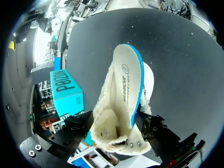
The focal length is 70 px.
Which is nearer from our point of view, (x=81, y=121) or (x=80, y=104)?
(x=81, y=121)

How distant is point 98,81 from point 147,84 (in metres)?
0.157

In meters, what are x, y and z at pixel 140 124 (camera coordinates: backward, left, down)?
(-0.076, -0.032, 0.047)

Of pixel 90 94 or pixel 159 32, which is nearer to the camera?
pixel 159 32

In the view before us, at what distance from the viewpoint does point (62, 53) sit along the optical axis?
0.904 metres

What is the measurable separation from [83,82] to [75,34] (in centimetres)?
32.9

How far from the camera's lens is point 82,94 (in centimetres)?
34.1

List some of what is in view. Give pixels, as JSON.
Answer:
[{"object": "insole", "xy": [127, 88]}]

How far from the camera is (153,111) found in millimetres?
132

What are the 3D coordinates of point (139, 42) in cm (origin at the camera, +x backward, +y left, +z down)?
(-12.3, -4.9, -8.7)

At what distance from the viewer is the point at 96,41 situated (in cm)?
20.6

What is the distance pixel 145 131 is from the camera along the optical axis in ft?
0.209

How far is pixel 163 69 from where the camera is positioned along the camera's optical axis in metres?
0.106

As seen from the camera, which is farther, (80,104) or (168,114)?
(80,104)

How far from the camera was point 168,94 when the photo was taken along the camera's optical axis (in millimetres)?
106

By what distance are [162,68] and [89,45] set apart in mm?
248

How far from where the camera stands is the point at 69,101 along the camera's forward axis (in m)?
0.297

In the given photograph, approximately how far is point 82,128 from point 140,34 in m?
0.181
